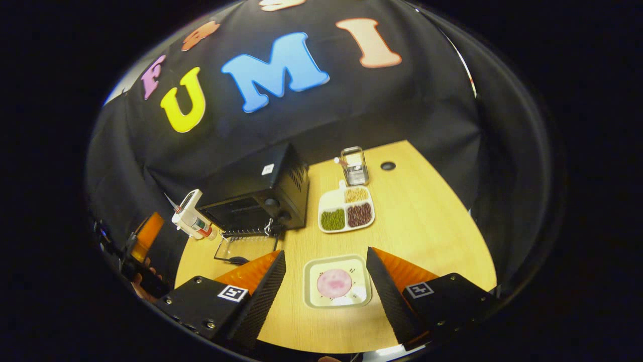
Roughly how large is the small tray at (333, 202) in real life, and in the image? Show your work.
Actual size: about 16.1 cm
Edges: (318, 209), (372, 201)
Size in the image = sqrt((372 - 318)^2 + (209 - 201)^2) = 55 px
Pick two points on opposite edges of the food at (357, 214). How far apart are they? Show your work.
Actual size: about 6.8 cm
Edges: (347, 217), (371, 212)
Size in the image = sqrt((371 - 347)^2 + (217 - 212)^2) = 25 px
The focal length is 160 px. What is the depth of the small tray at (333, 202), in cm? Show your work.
Depth = focal length * actual size / size in the image = 160 * 16.1 / 55 = 46.8 cm
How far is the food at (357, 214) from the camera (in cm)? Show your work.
Depth = focal length * actual size / size in the image = 160 * 6.8 / 25 = 43.5 cm
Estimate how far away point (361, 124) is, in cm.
52.7
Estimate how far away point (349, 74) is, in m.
0.399
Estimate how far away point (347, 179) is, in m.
0.514
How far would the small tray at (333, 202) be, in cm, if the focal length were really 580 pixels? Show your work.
Depth = focal length * actual size / size in the image = 580 * 16.1 / 55 = 169.8 cm
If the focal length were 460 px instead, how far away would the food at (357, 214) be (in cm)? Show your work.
Depth = focal length * actual size / size in the image = 460 * 6.8 / 25 = 125.1 cm
